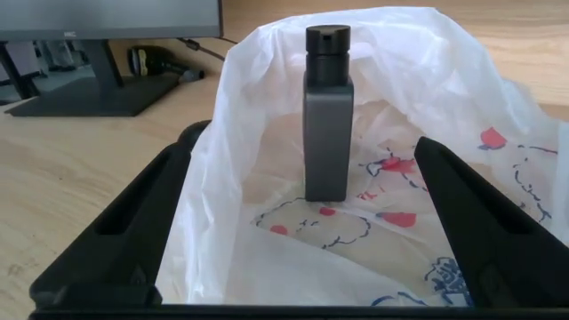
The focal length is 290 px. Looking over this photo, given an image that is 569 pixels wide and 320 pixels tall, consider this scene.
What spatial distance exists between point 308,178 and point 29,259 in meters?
0.274

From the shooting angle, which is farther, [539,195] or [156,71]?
[156,71]

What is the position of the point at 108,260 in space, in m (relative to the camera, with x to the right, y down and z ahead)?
(-0.041, 0.023, 0.067)

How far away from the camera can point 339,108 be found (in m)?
0.226

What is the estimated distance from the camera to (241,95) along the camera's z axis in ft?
0.917

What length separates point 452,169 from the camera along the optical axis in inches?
3.91

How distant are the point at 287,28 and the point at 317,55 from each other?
9.1cm

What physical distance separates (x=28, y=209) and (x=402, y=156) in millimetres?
435

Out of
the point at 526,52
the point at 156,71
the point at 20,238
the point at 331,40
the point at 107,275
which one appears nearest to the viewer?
the point at 107,275

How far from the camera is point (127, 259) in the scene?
0.238 ft

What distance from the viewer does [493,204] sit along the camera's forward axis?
85 mm

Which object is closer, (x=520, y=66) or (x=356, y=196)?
(x=356, y=196)

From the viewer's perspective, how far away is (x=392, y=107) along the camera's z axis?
0.336 meters

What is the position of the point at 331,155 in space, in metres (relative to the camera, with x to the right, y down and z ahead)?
(0.041, -0.004, 0.253)

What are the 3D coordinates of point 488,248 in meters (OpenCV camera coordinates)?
(0.056, 0.024, 0.079)

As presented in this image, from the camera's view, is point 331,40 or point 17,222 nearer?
point 331,40

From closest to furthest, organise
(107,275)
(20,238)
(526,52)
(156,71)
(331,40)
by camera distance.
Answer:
1. (107,275)
2. (331,40)
3. (20,238)
4. (526,52)
5. (156,71)

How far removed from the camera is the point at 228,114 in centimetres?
25.3

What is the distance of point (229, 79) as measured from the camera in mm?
266

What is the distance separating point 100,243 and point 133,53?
0.683 metres

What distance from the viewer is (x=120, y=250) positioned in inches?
2.76

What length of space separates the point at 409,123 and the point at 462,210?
260mm

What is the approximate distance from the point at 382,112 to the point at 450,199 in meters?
0.266
